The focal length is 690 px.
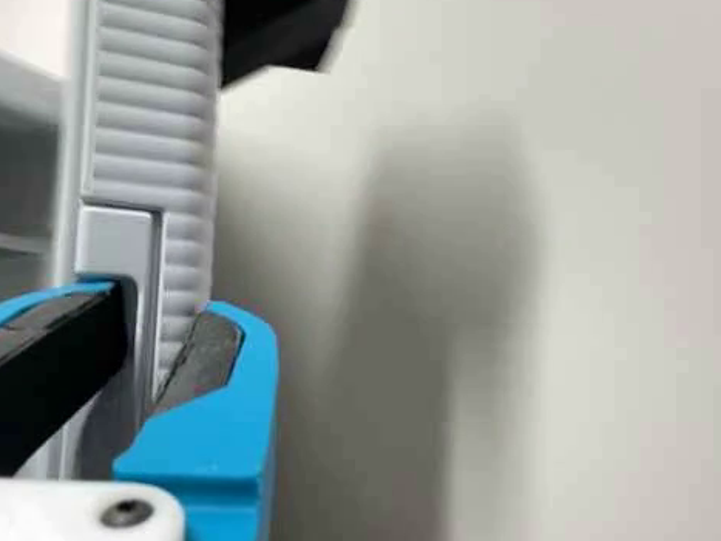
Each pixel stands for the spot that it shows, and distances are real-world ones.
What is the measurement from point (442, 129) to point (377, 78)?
0.140ft

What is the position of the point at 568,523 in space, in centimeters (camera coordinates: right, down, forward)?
(8.0, 9.8, 27.2)

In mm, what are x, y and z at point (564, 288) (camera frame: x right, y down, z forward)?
(84, 7, 289)

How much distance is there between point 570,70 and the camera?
1.002 feet

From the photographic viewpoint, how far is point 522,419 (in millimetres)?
284

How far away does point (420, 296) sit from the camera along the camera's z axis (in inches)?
12.06

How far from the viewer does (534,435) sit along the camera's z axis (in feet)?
0.923

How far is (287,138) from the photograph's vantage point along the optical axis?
342mm

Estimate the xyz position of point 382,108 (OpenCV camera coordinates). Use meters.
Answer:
(0.010, -0.076, 0.329)

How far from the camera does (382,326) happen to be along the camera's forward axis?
0.309 meters

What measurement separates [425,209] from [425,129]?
0.125ft

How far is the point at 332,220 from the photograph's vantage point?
0.326 m

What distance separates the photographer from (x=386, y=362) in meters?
0.305

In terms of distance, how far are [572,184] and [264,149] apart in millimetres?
147

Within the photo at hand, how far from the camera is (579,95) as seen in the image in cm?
30.2

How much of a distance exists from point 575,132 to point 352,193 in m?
0.101
